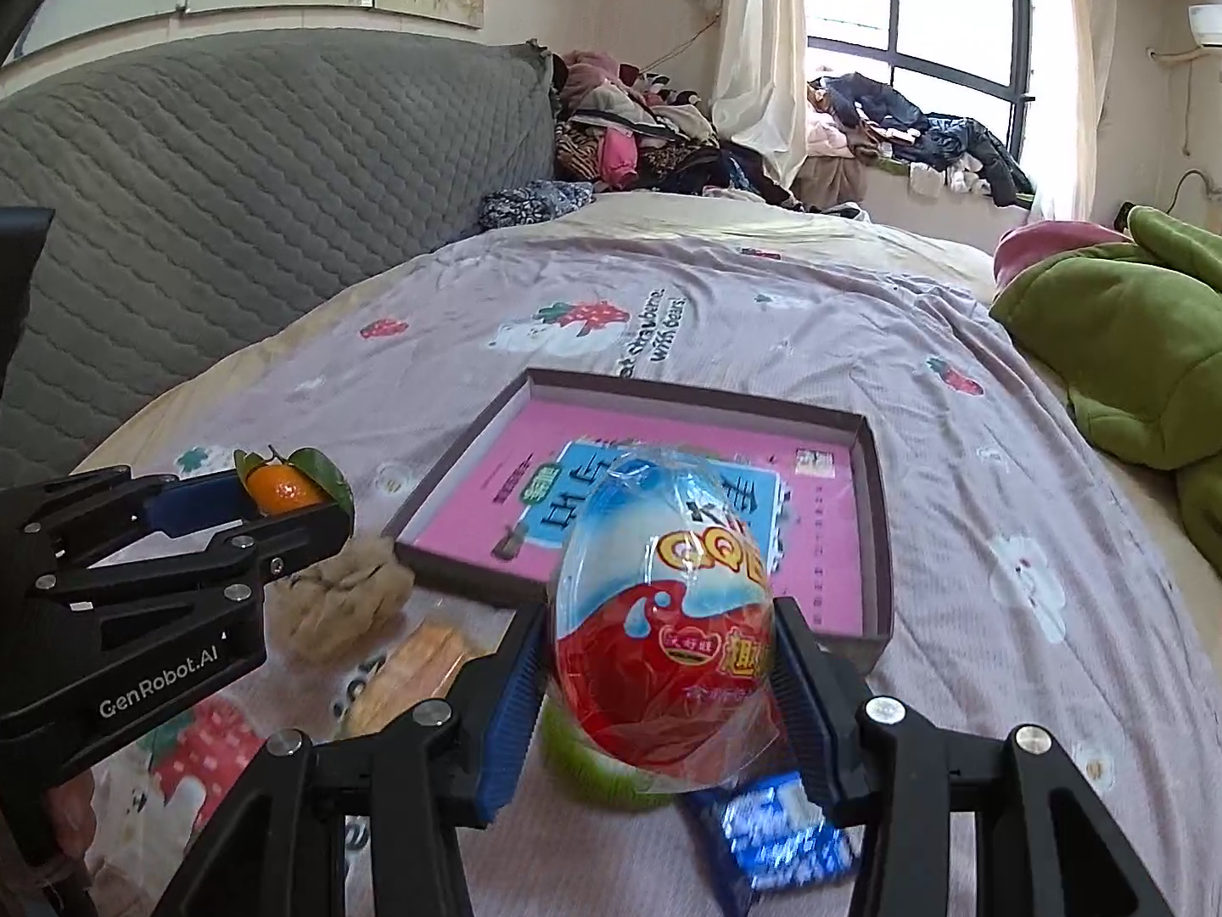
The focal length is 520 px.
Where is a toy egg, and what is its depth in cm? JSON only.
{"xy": [663, 609], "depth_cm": 9.2}
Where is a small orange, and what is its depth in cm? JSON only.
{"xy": [276, 486], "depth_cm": 13.7}
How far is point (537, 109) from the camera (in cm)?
136.1
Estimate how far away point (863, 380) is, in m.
0.511
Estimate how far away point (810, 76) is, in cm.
220.6
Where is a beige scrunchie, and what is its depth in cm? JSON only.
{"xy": [318, 612], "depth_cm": 22.1}
